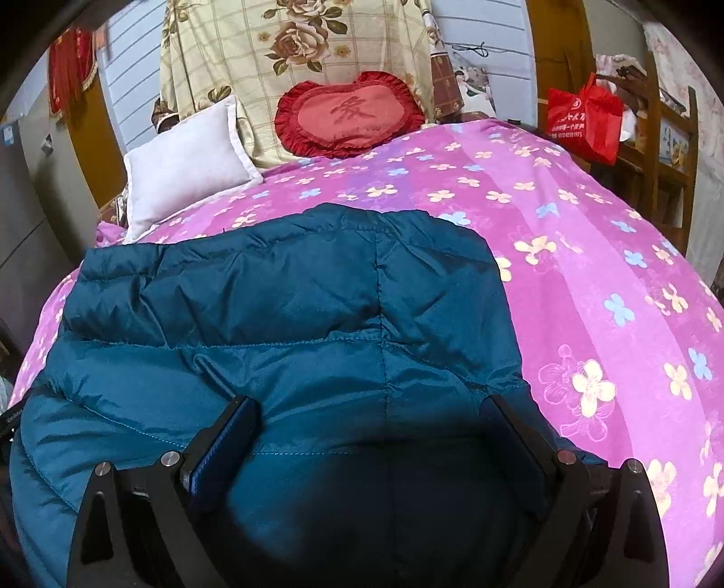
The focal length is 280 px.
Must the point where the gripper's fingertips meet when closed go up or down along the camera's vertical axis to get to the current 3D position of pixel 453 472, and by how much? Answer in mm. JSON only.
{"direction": "down", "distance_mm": 23}

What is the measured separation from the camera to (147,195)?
1.747ft

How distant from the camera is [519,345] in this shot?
0.167 m

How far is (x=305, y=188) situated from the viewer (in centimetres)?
45.1

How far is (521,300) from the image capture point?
0.193 m

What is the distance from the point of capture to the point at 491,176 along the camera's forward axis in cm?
38.3

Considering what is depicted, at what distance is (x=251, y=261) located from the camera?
0.151m

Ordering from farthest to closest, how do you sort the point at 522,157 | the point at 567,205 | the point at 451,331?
the point at 522,157, the point at 567,205, the point at 451,331

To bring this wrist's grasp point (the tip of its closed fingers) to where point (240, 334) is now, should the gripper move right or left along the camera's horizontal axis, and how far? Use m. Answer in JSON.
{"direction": "left", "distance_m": 0.070}

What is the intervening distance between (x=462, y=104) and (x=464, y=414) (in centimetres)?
94.6

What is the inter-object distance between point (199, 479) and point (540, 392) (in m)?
0.173

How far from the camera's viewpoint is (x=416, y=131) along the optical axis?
27.30 inches

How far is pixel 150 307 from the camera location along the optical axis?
146 millimetres

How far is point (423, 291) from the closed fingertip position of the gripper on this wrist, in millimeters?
60

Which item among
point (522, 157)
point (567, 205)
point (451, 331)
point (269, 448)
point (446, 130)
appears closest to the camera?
point (269, 448)

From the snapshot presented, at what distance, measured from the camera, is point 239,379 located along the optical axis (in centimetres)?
13.0

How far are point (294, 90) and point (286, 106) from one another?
0.066 m

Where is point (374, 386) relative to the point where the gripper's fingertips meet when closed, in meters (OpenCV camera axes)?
(0.004, -0.007, -0.007)

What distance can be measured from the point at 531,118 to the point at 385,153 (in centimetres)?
78.1

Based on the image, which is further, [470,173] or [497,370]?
[470,173]

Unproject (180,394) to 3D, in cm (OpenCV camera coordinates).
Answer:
(-10.1, 4.0, 12.6)

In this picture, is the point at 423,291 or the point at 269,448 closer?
the point at 269,448

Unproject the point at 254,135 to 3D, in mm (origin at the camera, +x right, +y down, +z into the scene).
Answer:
(-349, -590, 691)

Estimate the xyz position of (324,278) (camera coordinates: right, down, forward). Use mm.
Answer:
(-21, -22, 144)

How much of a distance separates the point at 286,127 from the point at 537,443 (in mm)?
960

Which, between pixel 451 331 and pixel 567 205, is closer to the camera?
pixel 451 331

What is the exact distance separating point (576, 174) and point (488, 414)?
22.08 inches
